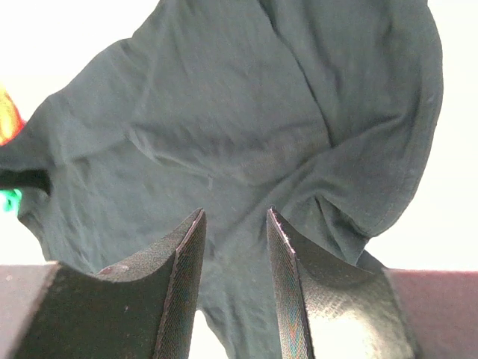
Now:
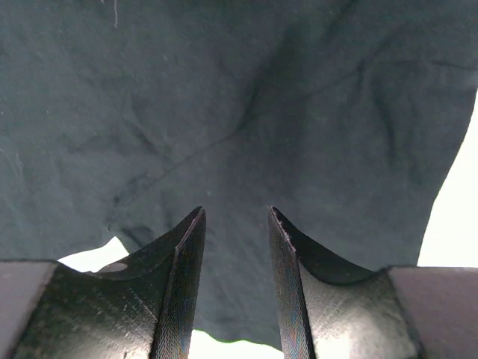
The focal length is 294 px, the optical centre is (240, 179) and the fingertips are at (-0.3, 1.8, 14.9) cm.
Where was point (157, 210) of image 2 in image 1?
[224, 295]
